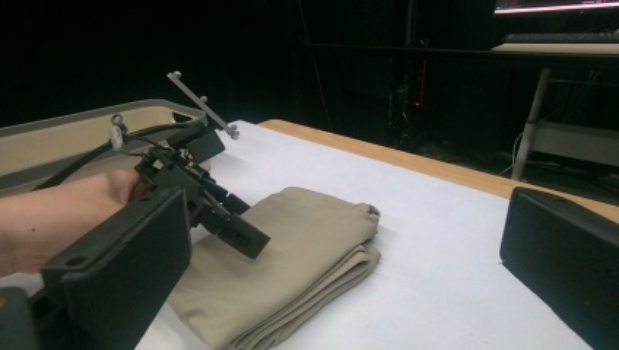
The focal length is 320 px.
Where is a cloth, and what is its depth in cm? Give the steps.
Location: (307, 255)
Edges: (192, 328), (353, 204)
Span in pixels = √((353 - 192)² + (328 - 204)²) = 203 px
True span ≈ 19.3 cm
Distance = focal length × true span / span in pixels = 320 × 19.3 / 203 = 30.4 cm
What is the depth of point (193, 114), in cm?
50.9
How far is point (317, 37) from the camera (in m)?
1.852
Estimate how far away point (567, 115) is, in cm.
182.7
